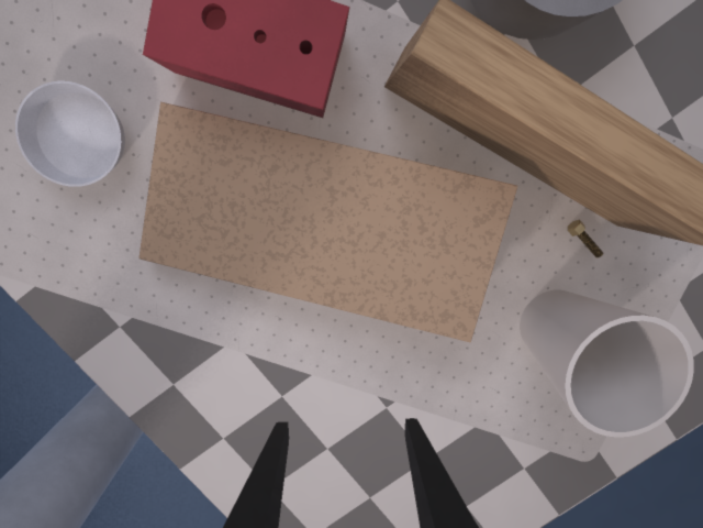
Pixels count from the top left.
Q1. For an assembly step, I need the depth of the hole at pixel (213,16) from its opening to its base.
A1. ~0.9 centimetres

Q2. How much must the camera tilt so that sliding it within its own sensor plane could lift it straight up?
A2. ~77°

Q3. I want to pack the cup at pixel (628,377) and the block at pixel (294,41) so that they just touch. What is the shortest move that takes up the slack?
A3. ~18.0 centimetres

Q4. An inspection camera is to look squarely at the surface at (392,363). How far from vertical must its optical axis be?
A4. ~0°

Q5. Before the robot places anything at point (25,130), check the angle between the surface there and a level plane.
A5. ~76°

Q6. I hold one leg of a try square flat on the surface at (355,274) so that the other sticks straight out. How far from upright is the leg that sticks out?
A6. ~9°

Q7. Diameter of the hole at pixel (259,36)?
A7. ~0.6 centimetres

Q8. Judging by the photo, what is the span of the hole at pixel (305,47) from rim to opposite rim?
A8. ~0.7 centimetres

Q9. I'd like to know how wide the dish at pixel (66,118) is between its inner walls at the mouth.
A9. ~5.7 centimetres

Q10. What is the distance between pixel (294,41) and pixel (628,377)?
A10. ~27.3 centimetres

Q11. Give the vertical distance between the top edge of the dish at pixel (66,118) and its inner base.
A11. ~1.3 centimetres

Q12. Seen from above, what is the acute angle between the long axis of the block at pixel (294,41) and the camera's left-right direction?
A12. ~16°

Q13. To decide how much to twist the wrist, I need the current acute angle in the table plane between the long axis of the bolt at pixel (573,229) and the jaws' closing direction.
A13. ~46°

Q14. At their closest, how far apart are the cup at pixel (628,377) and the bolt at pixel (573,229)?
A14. ~2.8 centimetres

